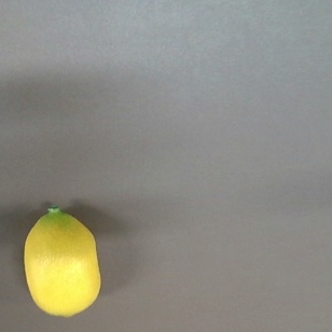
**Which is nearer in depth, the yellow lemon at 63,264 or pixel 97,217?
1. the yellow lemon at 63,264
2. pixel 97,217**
1

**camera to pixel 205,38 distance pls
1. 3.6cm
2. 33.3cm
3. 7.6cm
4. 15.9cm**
2

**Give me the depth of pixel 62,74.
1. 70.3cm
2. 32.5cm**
2

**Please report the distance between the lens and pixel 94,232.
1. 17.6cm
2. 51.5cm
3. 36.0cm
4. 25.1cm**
3

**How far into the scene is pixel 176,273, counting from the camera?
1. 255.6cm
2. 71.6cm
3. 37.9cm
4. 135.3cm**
3

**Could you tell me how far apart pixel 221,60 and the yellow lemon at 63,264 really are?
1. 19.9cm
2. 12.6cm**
1

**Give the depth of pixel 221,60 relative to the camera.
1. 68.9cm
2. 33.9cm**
2

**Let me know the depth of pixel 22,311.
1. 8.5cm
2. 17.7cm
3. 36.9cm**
3

